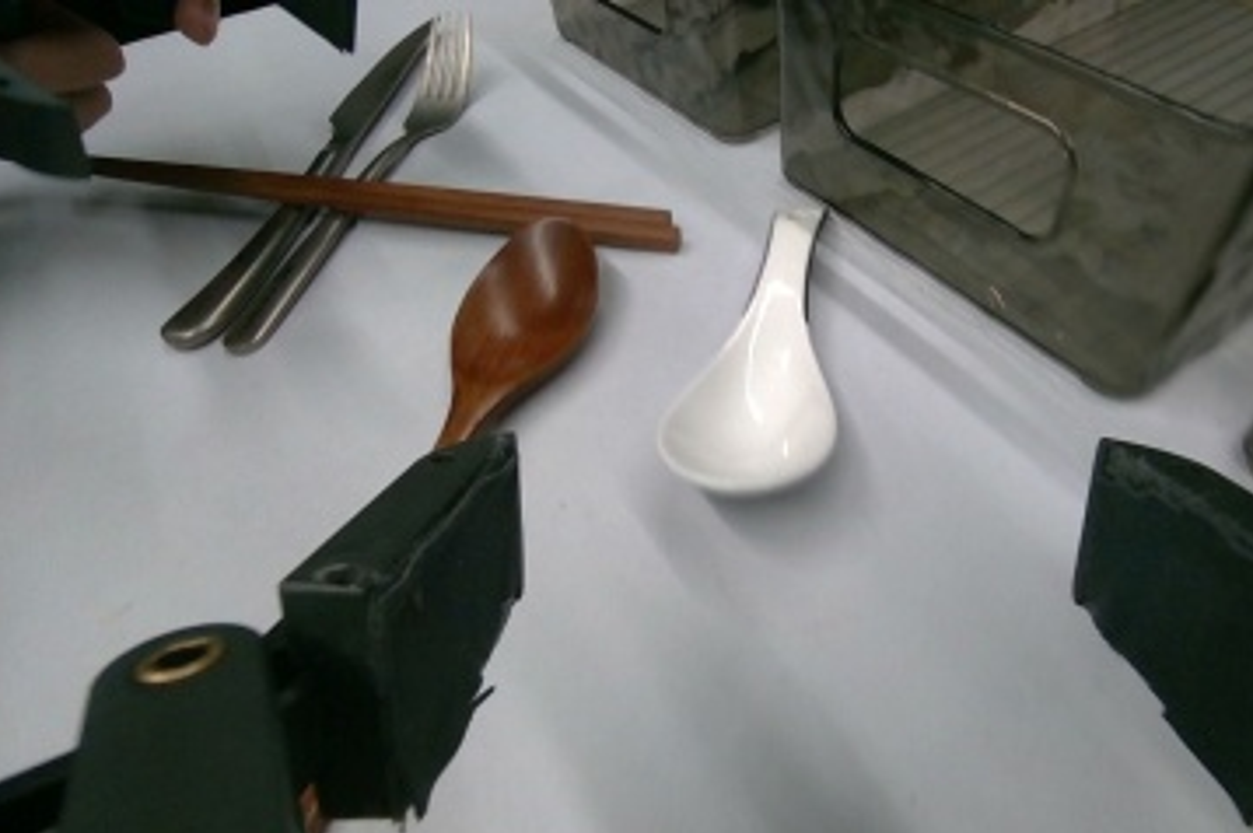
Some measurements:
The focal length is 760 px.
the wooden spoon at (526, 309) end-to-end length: 63 mm
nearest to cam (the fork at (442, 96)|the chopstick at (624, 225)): the chopstick
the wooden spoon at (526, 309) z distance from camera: 217 mm
